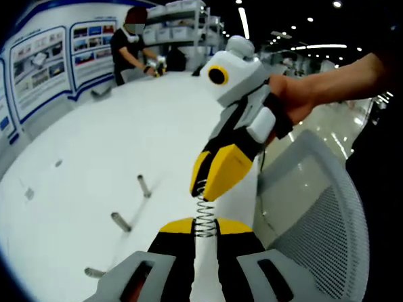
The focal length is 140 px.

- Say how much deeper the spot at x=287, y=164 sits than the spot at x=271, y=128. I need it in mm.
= 136
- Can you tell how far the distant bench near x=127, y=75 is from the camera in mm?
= 1186
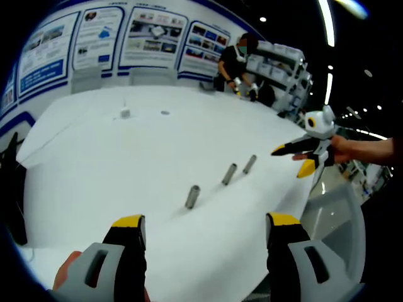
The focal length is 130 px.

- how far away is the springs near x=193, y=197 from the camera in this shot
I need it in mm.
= 206
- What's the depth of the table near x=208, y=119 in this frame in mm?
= 579
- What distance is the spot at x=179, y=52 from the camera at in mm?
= 1748
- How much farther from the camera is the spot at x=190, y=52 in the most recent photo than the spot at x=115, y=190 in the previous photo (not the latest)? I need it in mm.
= 1576
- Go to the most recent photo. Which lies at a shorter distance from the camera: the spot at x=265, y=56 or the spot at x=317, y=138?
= spot at x=317, y=138
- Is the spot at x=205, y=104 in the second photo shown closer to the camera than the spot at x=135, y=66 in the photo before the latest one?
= yes
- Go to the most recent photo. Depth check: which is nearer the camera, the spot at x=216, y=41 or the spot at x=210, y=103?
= spot at x=210, y=103
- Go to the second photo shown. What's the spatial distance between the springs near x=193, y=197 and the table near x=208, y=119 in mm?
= 436
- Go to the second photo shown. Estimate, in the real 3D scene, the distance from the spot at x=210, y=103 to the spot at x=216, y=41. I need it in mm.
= 2122
